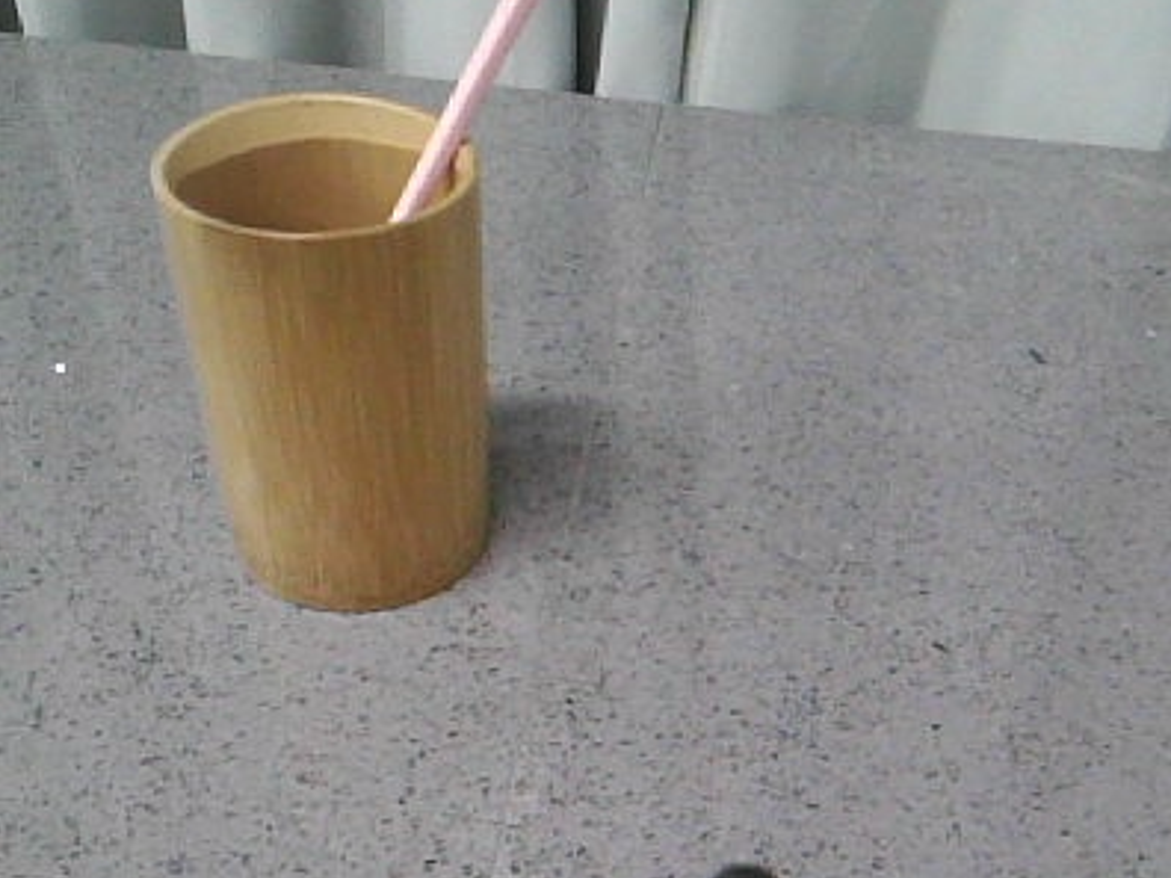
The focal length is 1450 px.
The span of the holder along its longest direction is 146 millimeters.
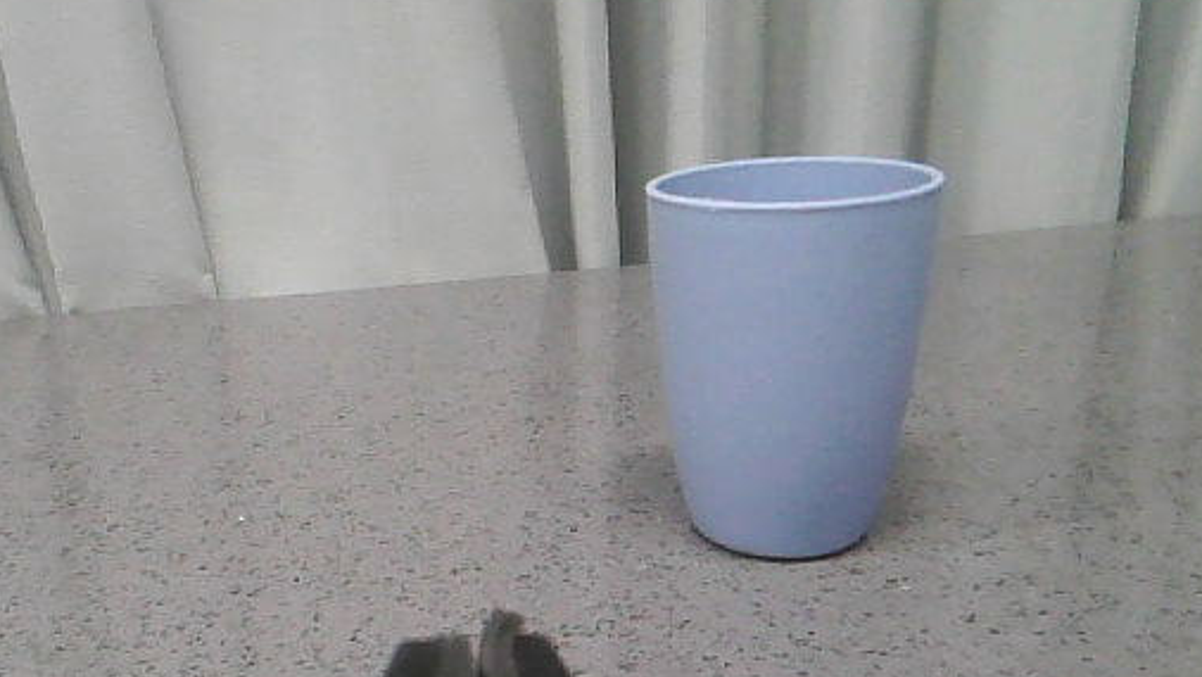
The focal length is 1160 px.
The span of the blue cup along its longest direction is 122 millimeters.
